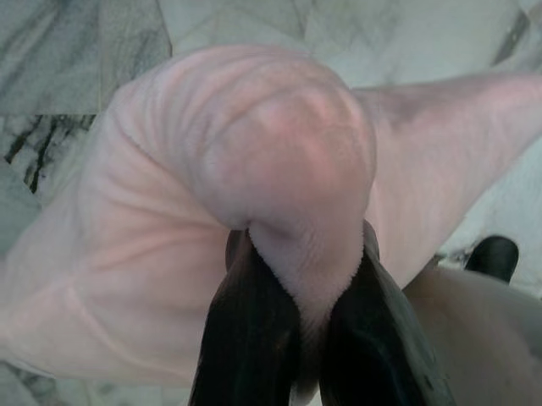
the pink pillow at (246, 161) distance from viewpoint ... 6.0 centimeters.
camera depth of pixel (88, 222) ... 13.3 centimeters.
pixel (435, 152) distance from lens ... 17.2 centimeters.
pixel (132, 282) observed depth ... 12.9 centimeters.
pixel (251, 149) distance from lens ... 6.0 centimeters.
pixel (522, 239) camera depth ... 60.1 centimeters.
